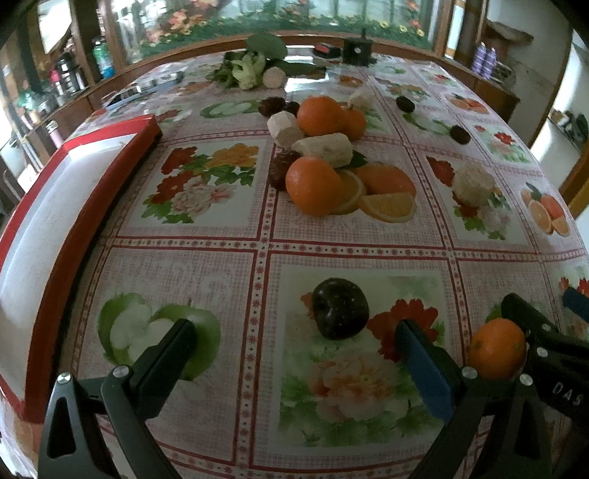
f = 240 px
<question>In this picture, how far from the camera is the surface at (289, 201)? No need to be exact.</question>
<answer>The distance from the camera to the surface at (289, 201) is 6 inches.</answer>
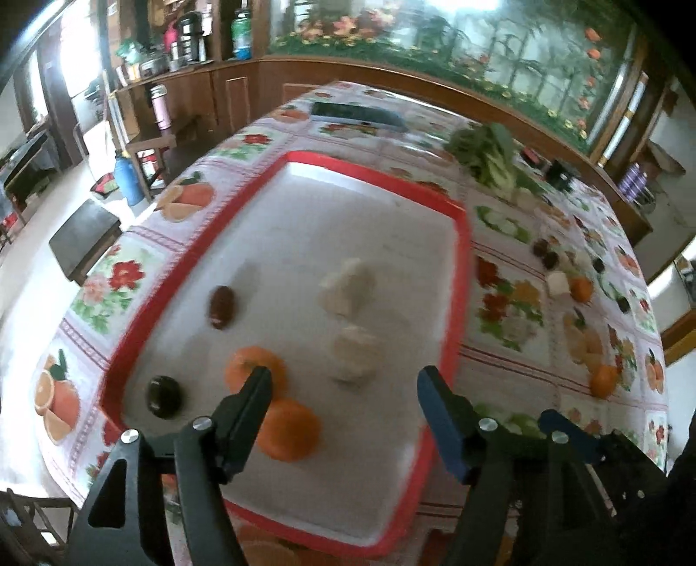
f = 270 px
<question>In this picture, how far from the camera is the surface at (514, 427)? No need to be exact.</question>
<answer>The distance from the camera to the surface at (514, 427) is 6 inches.</answer>
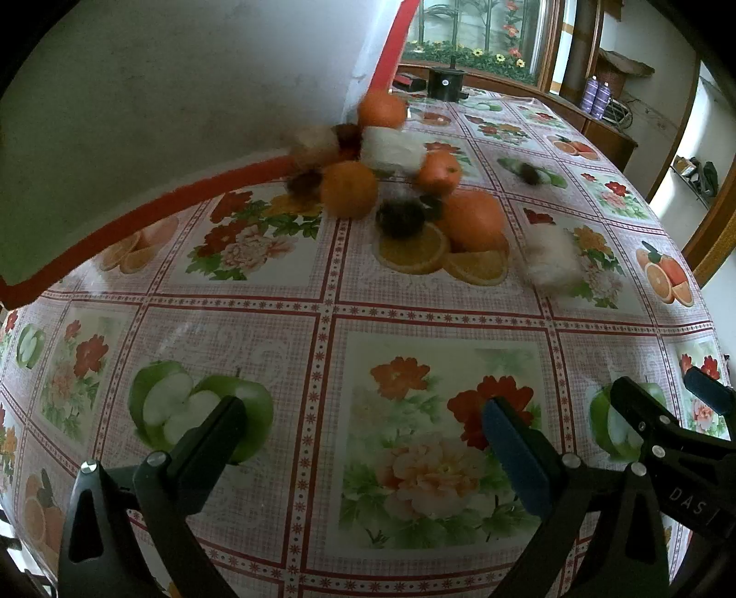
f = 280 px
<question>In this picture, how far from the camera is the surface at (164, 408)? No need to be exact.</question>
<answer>The distance from the camera to the surface at (164, 408) is 4 inches.</answer>
